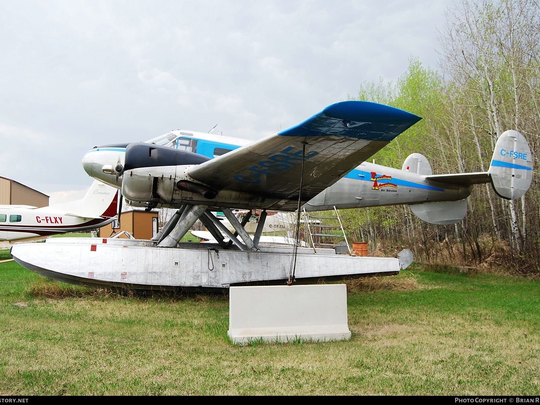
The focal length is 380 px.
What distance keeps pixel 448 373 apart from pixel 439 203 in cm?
724

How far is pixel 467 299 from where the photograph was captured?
26.4 ft

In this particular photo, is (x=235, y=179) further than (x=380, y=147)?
Yes

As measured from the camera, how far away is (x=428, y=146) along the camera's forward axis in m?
19.4

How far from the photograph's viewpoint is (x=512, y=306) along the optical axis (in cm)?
714

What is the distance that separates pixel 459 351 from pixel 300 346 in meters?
1.80

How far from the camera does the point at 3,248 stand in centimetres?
2924

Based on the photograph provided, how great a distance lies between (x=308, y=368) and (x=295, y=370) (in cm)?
14

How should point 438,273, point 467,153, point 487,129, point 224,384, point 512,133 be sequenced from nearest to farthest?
point 224,384 < point 512,133 < point 438,273 < point 487,129 < point 467,153

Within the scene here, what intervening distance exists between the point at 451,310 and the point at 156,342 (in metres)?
5.15

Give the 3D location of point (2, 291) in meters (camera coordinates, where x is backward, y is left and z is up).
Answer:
(-8.20, 5.70, -1.89)

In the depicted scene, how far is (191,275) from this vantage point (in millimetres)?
7516

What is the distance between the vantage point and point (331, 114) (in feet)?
14.9

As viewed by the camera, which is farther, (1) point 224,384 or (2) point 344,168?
(2) point 344,168

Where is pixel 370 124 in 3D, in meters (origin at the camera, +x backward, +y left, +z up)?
(-4.78, -1.26, 0.98)

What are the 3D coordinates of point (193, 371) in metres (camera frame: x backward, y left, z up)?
(-3.56, 0.71, -1.57)

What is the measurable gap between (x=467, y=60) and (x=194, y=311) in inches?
534

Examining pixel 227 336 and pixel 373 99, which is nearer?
pixel 227 336

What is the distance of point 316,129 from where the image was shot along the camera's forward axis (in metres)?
4.98

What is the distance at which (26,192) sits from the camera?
42.1 meters

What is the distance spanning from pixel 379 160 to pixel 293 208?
14242mm

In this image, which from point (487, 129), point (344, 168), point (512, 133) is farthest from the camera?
point (487, 129)

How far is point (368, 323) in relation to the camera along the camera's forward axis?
5.85 m
